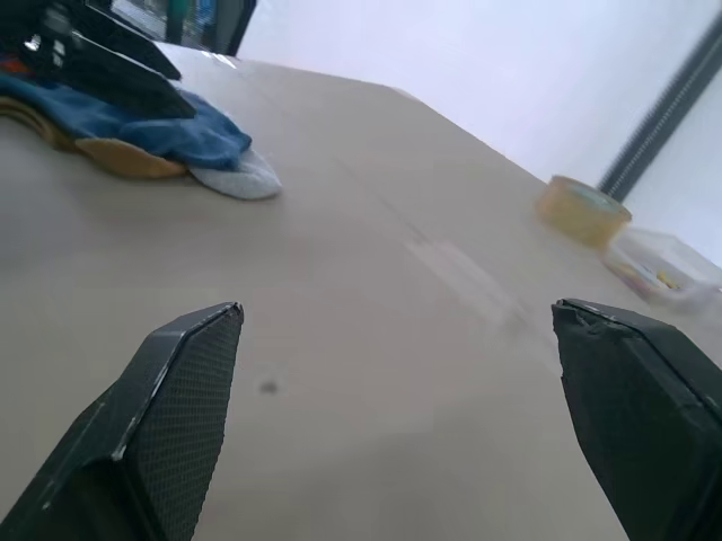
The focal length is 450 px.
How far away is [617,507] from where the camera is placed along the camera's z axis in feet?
0.240

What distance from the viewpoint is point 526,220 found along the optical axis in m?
0.563

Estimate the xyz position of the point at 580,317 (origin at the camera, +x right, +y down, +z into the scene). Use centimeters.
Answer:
(4.5, 1.0, 8.9)

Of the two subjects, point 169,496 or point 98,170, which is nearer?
point 169,496

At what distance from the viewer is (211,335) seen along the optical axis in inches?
3.31

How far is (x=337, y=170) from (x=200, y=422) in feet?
1.385

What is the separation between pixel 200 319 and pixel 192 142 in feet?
0.951

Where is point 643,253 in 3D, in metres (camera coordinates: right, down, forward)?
(0.352, -0.021, 0.540)

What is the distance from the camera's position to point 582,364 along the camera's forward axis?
0.279 ft

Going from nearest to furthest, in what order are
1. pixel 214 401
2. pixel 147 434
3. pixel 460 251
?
1. pixel 147 434
2. pixel 214 401
3. pixel 460 251

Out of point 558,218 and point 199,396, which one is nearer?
point 199,396

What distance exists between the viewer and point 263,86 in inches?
25.32

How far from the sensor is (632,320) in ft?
0.253

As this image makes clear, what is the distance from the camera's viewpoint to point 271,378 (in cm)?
22.2

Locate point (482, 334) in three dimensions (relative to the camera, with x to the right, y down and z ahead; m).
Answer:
(0.091, 0.046, 0.321)

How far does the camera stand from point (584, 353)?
0.084 metres

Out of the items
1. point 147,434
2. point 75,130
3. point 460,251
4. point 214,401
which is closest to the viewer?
point 147,434

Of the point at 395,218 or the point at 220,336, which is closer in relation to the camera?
the point at 220,336

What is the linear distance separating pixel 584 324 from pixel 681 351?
0.066ft

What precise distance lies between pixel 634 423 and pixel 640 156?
0.909 meters

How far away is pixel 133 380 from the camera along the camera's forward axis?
6.5 centimetres

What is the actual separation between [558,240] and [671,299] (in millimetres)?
134
